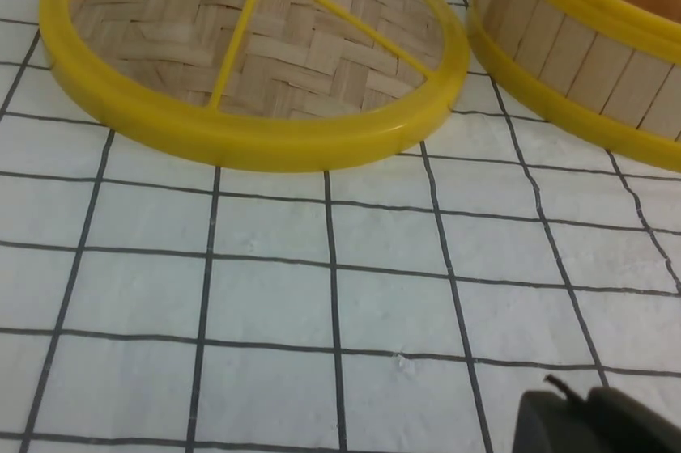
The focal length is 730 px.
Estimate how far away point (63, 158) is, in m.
0.308
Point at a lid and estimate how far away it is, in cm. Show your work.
Location: (253, 49)
Endpoints: (51, 65), (467, 65)
Apparent span = 467 - 51 = 416 px
Physical span ≈ 20.3 cm
Depth = focal length × physical span / apparent span = 730 × 20.3 / 416 = 35.6 cm
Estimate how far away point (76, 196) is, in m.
0.293
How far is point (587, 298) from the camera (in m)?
0.291
